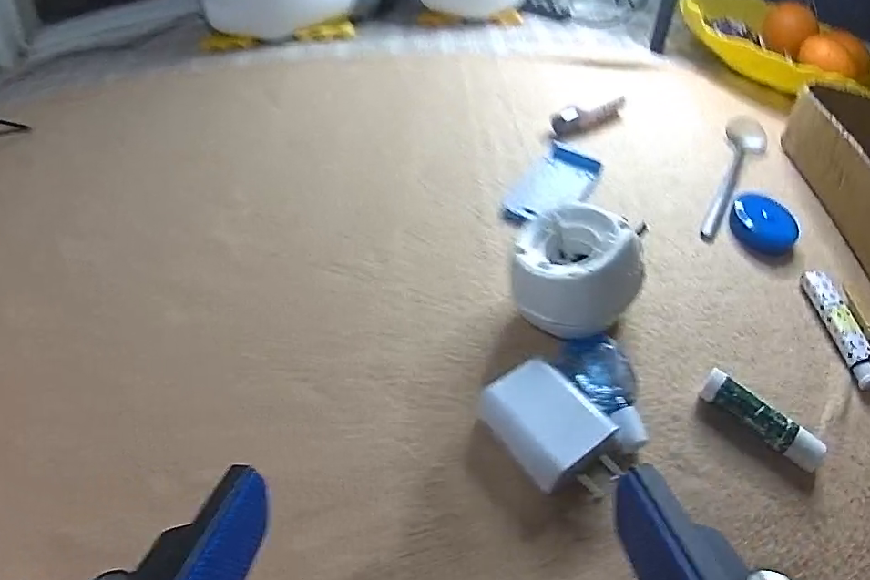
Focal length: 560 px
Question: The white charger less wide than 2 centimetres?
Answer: no

